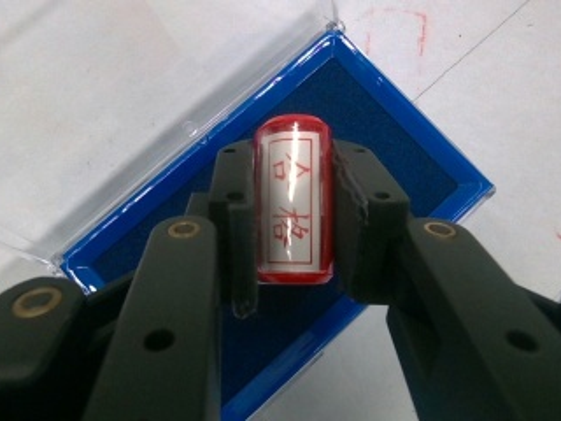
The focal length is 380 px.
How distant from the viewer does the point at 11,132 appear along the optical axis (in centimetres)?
15.0

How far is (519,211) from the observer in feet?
0.501

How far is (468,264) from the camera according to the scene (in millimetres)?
71

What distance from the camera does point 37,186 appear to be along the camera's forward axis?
0.482 ft

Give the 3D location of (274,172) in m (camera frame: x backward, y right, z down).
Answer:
(-0.107, -0.002, -0.011)

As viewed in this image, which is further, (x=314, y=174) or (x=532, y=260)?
(x=532, y=260)

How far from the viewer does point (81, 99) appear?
0.153m

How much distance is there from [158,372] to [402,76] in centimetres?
14.9

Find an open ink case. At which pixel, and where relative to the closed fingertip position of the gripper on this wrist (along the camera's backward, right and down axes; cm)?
(421, 167), offset (-3.1, 5.0, -1.1)

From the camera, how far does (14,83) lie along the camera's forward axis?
15.2 cm

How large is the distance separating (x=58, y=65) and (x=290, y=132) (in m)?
0.113

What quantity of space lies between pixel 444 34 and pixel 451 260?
0.128 m

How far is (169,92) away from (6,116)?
68mm

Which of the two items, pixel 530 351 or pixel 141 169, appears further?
pixel 141 169

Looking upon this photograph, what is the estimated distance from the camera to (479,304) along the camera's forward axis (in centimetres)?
6.1

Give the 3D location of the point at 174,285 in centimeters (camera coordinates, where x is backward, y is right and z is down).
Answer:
(-6.4, -1.8, 1.3)

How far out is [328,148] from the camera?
0.364 ft

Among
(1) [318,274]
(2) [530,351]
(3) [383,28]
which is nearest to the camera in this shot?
(2) [530,351]

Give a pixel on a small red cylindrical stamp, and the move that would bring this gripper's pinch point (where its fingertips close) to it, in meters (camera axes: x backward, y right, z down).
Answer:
(293, 211), offset (0.003, 0.003, 0.005)
